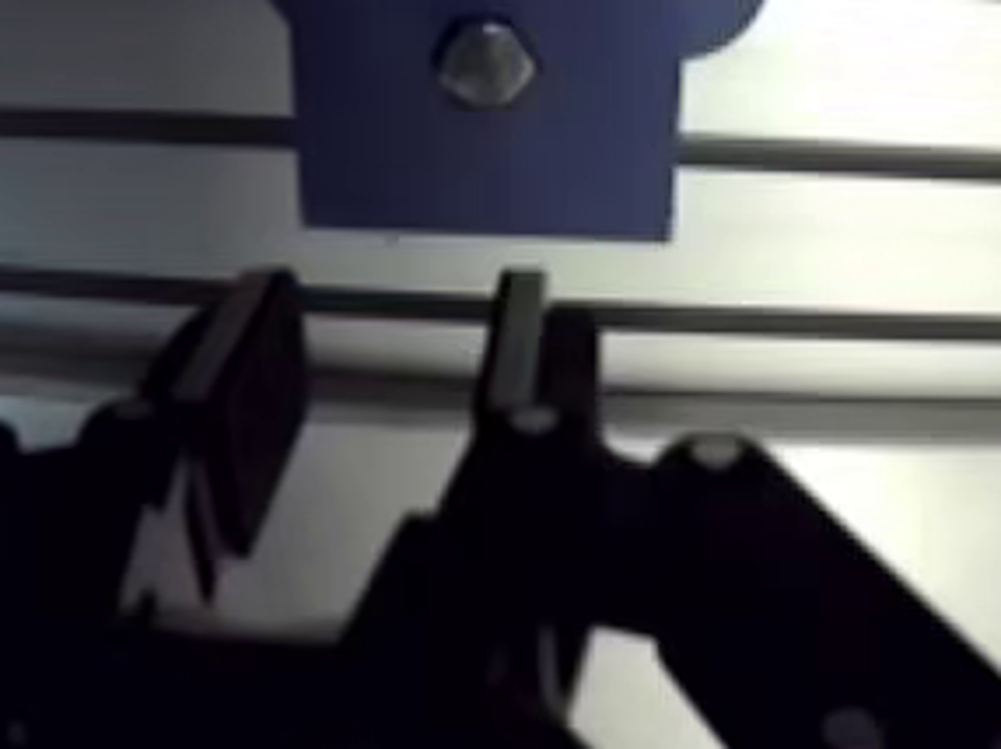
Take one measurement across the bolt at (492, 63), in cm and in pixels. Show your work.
True span ~ 1.7 cm
Opposite edges: (439, 63), (533, 63)
Apparent span = 533 - 439 = 94 px
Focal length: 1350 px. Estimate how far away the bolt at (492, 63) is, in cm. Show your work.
Depth = focal length * true span / apparent span = 1350 * 1.7 / 94 = 24.4 cm
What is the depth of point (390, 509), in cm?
37.3
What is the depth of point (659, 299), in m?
0.355
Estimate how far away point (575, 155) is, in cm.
25.5
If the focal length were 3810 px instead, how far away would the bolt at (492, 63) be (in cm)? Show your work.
Depth = focal length * true span / apparent span = 3810 * 1.7 / 94 = 68.9 cm
